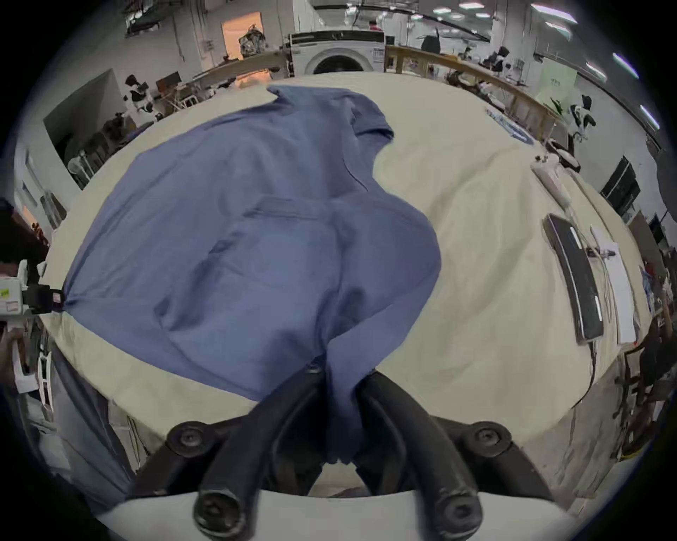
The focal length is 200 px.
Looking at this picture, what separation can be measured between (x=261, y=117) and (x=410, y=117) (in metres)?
0.278

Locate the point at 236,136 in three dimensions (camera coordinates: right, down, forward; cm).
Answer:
(-17.3, -22.7, 26.2)

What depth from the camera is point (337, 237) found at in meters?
0.165

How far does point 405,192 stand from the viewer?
0.175 meters

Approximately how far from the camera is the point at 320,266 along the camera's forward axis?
17.2 cm

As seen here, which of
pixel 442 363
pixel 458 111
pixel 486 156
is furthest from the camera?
pixel 458 111

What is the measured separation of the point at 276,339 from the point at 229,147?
289 mm

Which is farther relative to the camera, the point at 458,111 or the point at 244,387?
the point at 458,111

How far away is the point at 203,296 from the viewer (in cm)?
17.9

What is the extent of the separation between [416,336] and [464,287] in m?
0.054

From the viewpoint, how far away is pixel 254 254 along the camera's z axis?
0.596ft

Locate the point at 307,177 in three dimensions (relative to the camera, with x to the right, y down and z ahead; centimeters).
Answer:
(-3.2, -9.6, 19.1)

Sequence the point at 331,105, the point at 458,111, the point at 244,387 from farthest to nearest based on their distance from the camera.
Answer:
1. the point at 458,111
2. the point at 331,105
3. the point at 244,387

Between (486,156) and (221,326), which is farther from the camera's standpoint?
(486,156)

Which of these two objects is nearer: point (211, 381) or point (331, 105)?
point (211, 381)

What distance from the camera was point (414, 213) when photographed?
149 mm

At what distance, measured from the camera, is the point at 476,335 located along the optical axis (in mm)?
112

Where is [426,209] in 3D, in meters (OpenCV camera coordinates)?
(0.079, -0.055, 0.163)

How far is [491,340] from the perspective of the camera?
0.109 metres

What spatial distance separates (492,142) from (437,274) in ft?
1.133

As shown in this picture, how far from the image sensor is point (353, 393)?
4.66 inches

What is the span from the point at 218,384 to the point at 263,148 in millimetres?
289

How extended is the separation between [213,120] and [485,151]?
54.9cm
